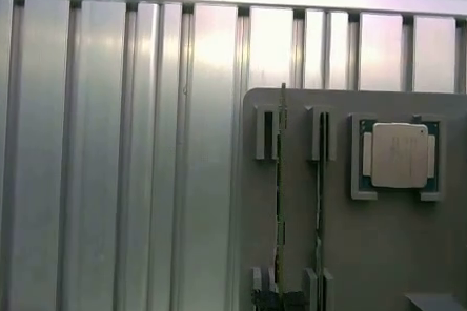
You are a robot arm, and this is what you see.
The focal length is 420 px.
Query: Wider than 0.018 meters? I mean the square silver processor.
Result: yep
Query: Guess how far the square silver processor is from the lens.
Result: 0.276 meters
